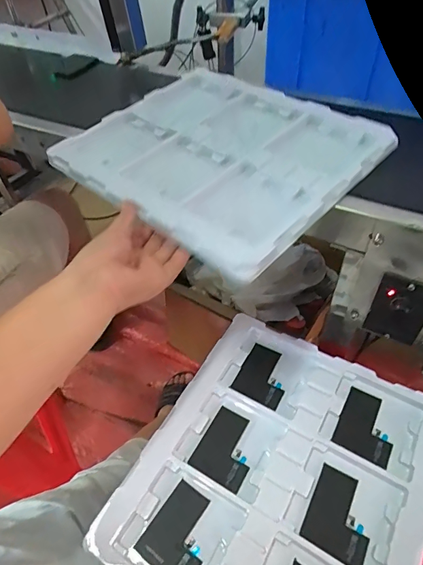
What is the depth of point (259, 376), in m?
0.49
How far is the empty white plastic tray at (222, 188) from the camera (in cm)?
45.3
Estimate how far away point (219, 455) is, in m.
0.44
